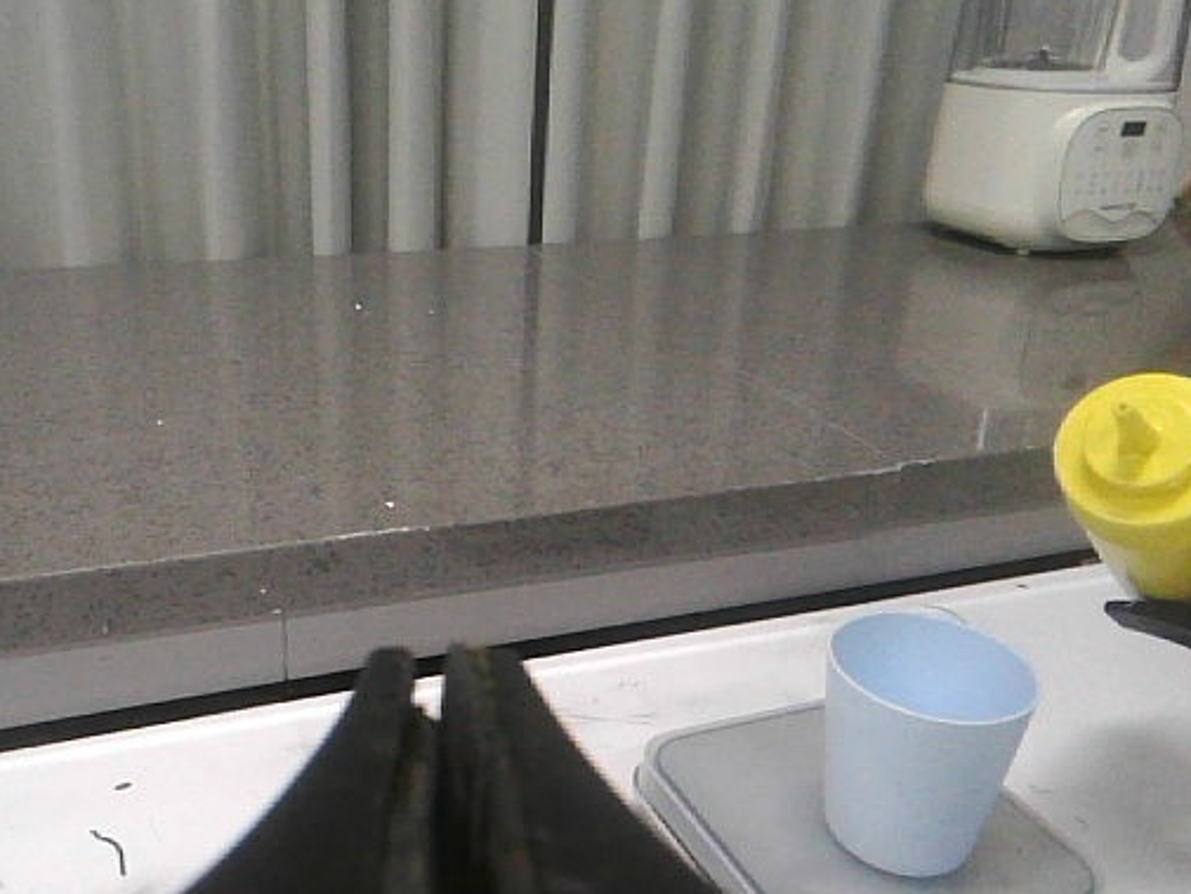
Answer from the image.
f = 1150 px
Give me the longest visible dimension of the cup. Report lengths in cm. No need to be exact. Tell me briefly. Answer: Physically, the cup is about 10 centimetres in length.
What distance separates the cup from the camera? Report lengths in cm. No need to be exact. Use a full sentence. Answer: The range from the camera to the cup is 42 centimetres.
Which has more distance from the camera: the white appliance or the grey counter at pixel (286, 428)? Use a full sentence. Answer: As for the grey counter and the white appliance, the farther away is the white appliance.
